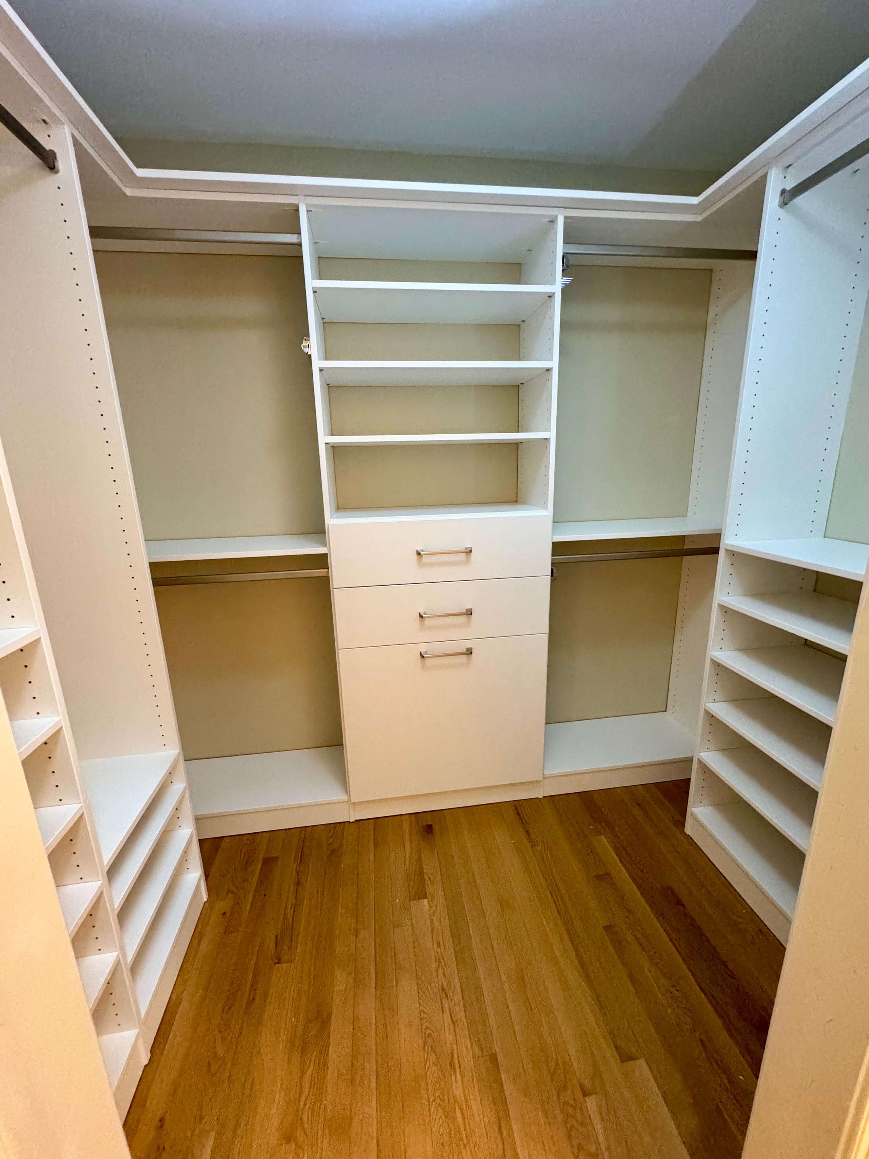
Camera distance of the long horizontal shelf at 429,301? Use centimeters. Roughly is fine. 170 cm.
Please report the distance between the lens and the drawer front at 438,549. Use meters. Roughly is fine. 1.74 m.
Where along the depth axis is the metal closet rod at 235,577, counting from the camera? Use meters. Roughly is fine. 1.74 m.
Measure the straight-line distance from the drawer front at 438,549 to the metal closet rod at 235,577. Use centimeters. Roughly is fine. 65 cm.
